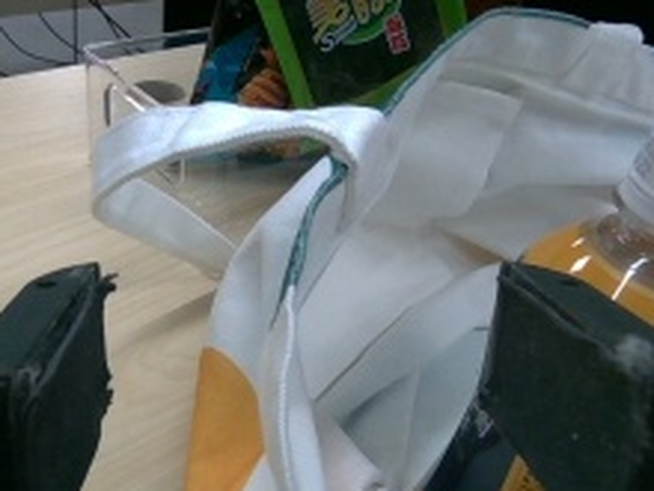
- What's the camera depth reading for the surface at (102, 212)? (Unit: mm) Tell me briefly.
- Estimated at 242 mm.
- Tell me if the surface at (572, 138) is nearer to the camera than 400 mm.
- Yes
- Judge whether the surface at (215, 453) lies more than 100 mm away from the camera.
- Yes
- Hey, which is nearer the camera, the surface at (408, 489) or the surface at (405, 72)? Tell me briefly.
- The surface at (408, 489), it seems.
